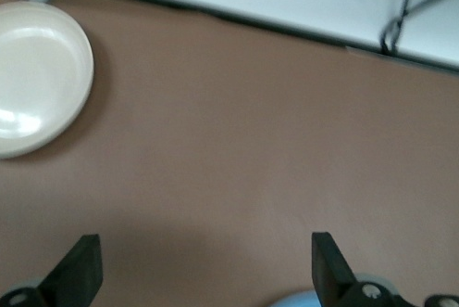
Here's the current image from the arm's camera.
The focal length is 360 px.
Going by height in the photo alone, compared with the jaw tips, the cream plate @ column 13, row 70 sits higher.
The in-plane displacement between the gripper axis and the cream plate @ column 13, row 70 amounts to 263mm to the left and 72mm up.
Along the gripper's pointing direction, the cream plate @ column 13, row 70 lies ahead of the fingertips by 301mm.
